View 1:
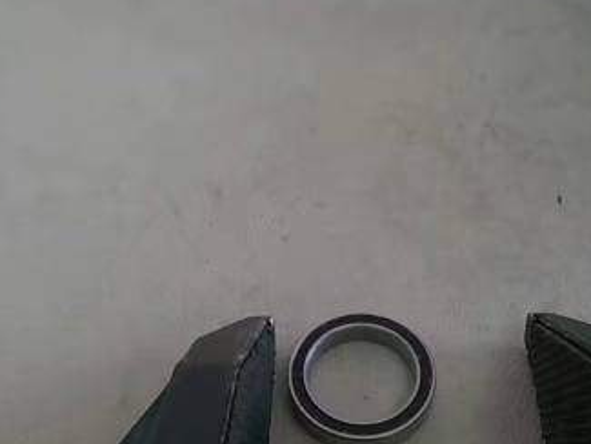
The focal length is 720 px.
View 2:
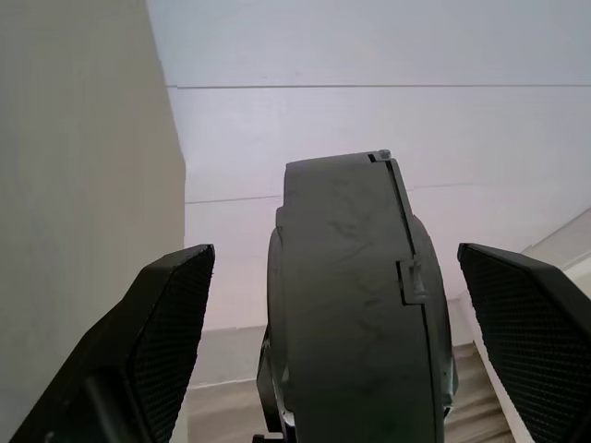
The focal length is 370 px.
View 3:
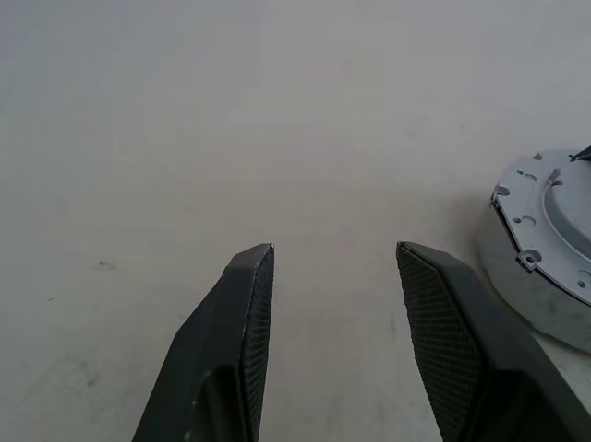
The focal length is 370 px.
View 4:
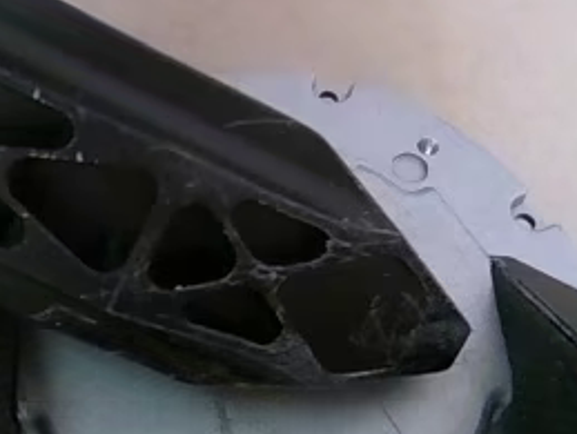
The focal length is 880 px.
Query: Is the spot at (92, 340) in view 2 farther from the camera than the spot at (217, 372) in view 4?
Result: nope
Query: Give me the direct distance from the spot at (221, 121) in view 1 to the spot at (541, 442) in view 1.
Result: 84mm
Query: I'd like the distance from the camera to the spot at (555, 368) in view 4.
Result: 88mm
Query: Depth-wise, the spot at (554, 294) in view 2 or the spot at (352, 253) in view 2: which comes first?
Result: the spot at (554, 294) in view 2
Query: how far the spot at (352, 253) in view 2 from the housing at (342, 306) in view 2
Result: 14mm
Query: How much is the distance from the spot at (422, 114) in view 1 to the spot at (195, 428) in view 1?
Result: 83mm
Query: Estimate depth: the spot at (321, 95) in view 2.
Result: 694mm
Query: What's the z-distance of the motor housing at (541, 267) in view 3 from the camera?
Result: 142mm
